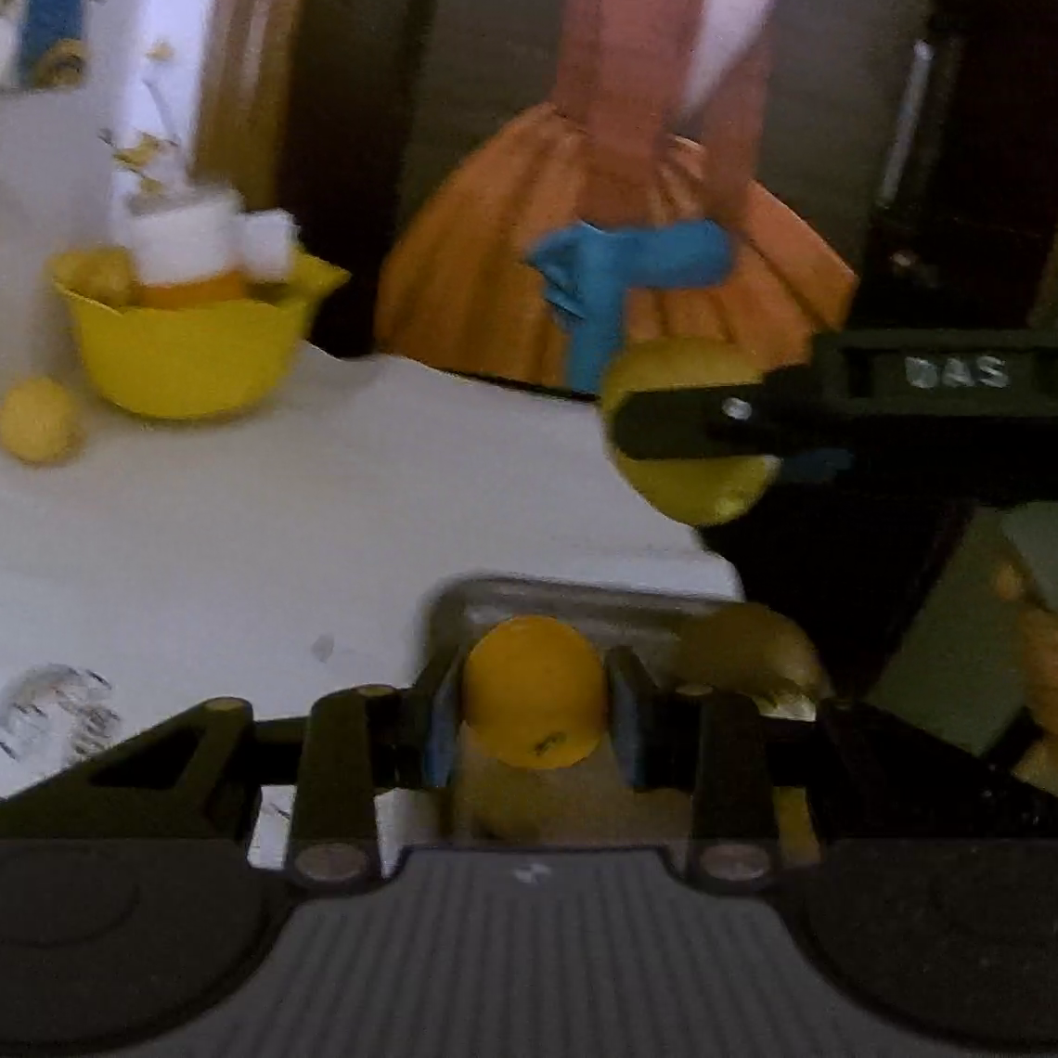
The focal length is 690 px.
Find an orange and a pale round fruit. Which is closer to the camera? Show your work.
Orange: at (535, 691), depth ≈ 12.6 cm
Pale round fruit: at (40, 427), depth ≈ 34.0 cm
Compare the depths: 12.6 < 34.0
Closer: orange
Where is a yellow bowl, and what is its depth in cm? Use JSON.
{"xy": [174, 364], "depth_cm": 38.9}
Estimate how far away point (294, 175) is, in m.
0.687
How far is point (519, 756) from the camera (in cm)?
12.9
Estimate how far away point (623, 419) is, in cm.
19.1
